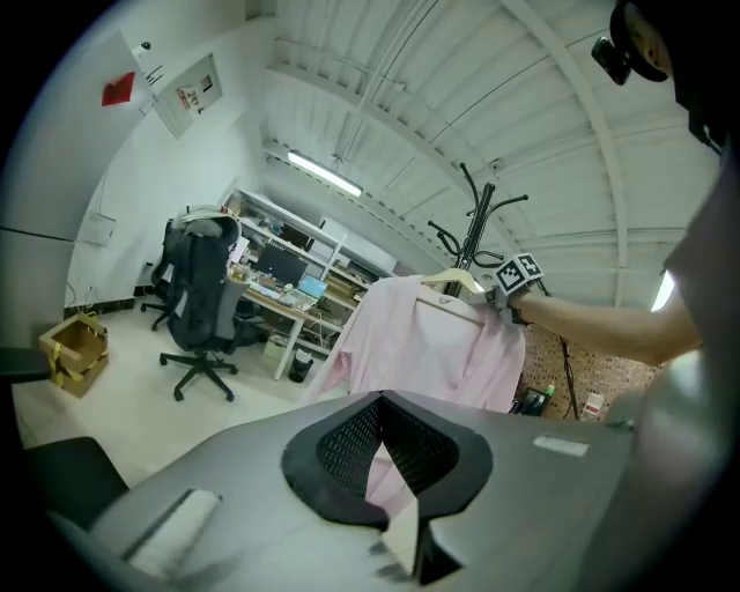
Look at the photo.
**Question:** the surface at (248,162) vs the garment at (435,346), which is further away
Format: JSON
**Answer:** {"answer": "surface at (248,162)"}

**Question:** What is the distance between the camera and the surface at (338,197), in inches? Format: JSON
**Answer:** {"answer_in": 124.8}

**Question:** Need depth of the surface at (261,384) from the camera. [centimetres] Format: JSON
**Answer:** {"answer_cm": 135.3}

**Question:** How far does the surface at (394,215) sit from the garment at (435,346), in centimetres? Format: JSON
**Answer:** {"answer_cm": 319.1}

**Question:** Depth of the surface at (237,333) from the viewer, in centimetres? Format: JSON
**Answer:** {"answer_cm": 94.5}

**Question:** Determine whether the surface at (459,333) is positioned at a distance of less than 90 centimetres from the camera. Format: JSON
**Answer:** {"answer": true}

